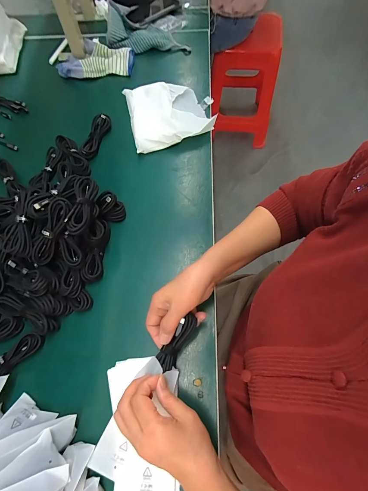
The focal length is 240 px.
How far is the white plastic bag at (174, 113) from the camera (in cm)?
53.2
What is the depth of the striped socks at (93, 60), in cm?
59.9
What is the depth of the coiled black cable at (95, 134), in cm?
51.3
